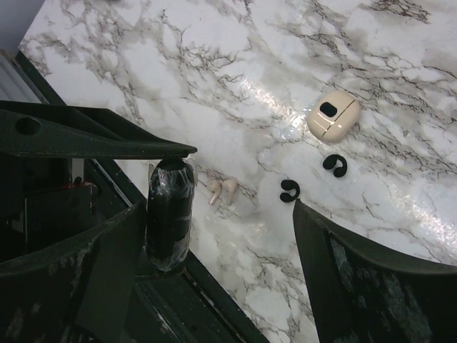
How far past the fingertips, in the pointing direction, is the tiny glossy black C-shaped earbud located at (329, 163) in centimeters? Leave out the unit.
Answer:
12.4
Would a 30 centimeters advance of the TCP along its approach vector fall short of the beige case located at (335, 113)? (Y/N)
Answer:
N.
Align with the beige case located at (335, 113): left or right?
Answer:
right
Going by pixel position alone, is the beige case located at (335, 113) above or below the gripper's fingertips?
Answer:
Above.
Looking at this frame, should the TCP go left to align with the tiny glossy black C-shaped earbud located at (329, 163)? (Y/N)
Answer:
N.
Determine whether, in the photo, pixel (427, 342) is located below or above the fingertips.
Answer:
Below.
